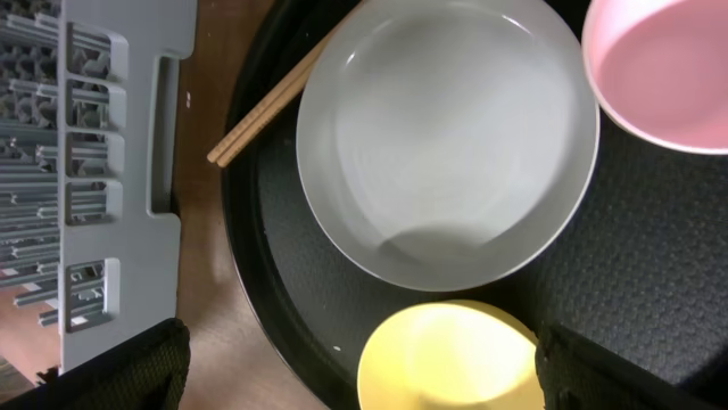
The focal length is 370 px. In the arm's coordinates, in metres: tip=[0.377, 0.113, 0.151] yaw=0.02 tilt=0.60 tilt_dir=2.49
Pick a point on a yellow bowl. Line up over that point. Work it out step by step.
Yellow bowl: pixel (448, 353)
Going straight down, the gripper lands at: (477, 247)
Gap right in the image ≈ -0.015 m
Gap up in the image ≈ -0.072 m
Image right, in the arm's axes = (cos(yaw), sin(yaw)) = (cos(0.02), sin(0.02)) = (1.000, 0.020)
Image up, in the arm's axes = (-sin(yaw), cos(yaw)) = (-0.020, 1.000)
Move = gap right × image right + gap up × image up = -0.015 × (1.000, 0.020) + (-0.072) × (-0.020, 1.000) = (-0.014, -0.072) m
Goal = tip + move = (0.377, 0.113) + (-0.014, -0.072) = (0.363, 0.041) m
Length of the move = √((-0.014)² + (-0.072)²) = 0.073 m
Lined up before moving (within 0.02 m)? 0.073 ≥ 0.02, so no
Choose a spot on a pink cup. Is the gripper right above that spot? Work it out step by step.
Pink cup: pixel (653, 40)
Going straight down, the gripper lands at: (477, 247)
Gap right in the image ≈ 0.082 m
Gap up in the image ≈ 0.109 m
Image right, in the arm's axes = (cos(yaw), sin(yaw)) = (cos(0.02), sin(0.02)) = (1.000, 0.020)
Image up, in the arm's axes = (-sin(yaw), cos(yaw)) = (-0.020, 1.000)
Move = gap right × image right + gap up × image up = 0.082 × (1.000, 0.020) + 0.109 × (-0.020, 1.000) = (0.080, 0.111) m
Goal = tip + move = (0.377, 0.113) + (0.080, 0.111) = (0.457, 0.224) m
Length of the move = √(0.080² + 0.111²) = 0.137 m
Lined up (within 0.02 m)? 0.137 ≥ 0.02, so no
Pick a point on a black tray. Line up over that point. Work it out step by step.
Black tray: pixel (628, 279)
Going straight down, the gripper lands at: (477, 247)
Gap right in the image ≈ 0.079 m
Gap up in the image ≈ -0.012 m
Image right, in the arm's axes = (cos(yaw), sin(yaw)) = (cos(0.02), sin(0.02)) = (1.000, 0.020)
Image up, in the arm's axes = (-sin(yaw), cos(yaw)) = (-0.020, 1.000)
Move = gap right × image right + gap up × image up = 0.079 × (1.000, 0.020) + (-0.012) × (-0.020, 1.000) = (0.079, -0.010) m
Goal = tip + move = (0.377, 0.113) + (0.079, -0.010) = (0.456, 0.103) m
Length of the move = √(0.079² + (-0.010)²) = 0.080 m
Lined up before moving (within 0.02 m)? 0.080 ≥ 0.02, so no
